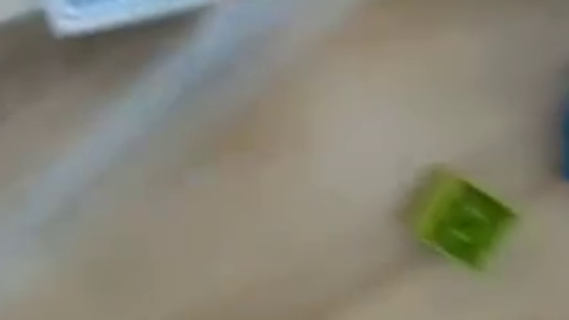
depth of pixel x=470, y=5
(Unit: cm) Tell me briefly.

In camera coordinates, pixel x=470, y=5 has a depth of 31.4 centimetres.

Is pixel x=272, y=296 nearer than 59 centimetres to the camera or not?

Yes

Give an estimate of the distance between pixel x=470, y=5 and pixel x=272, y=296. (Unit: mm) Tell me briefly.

The direct distance between pixel x=470, y=5 and pixel x=272, y=296 works out to 151 millimetres.

